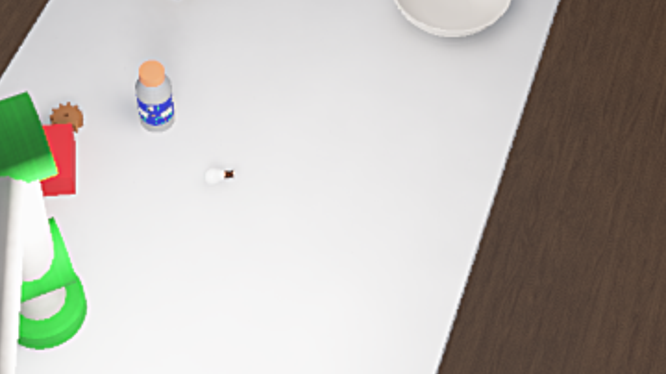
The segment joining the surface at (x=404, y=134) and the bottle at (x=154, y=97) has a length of 30 cm.
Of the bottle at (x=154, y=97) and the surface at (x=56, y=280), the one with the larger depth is the bottle at (x=154, y=97).
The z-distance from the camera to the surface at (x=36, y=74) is 154 cm.
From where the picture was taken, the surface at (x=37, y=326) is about 131 cm away.
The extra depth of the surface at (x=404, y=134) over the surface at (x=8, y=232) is 54 cm.
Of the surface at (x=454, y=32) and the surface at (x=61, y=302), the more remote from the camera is the surface at (x=454, y=32).
